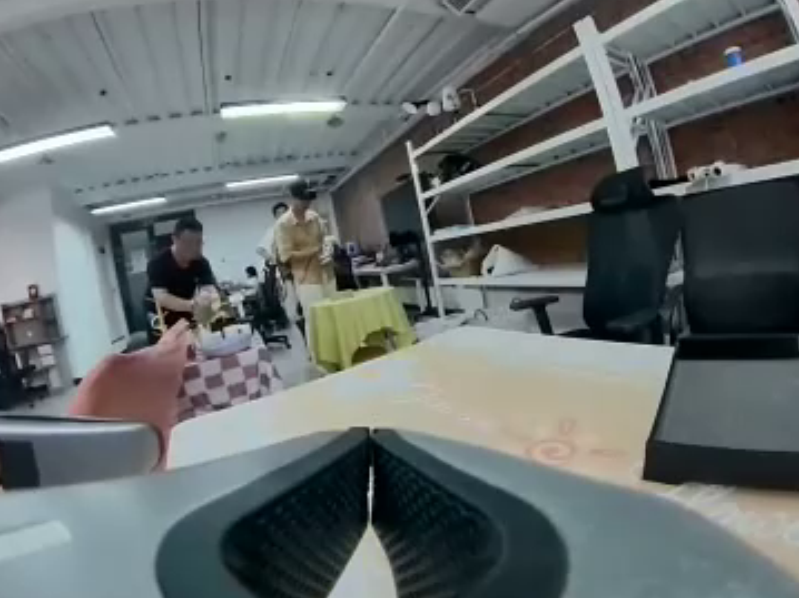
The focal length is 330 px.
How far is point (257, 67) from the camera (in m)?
2.787
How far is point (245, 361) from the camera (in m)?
1.435
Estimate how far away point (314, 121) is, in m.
4.213
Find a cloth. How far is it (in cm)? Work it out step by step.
Location: (343, 321)
Edge pixels: (310, 342), (402, 309)
Size in the image = sqrt((402 - 310)^2 + (342 - 309)^2) = 98 px
Real size ≈ 63.7 cm
Depth = focal length * real size / size in the image = 330 * 63.7 / 98 = 214.5 cm
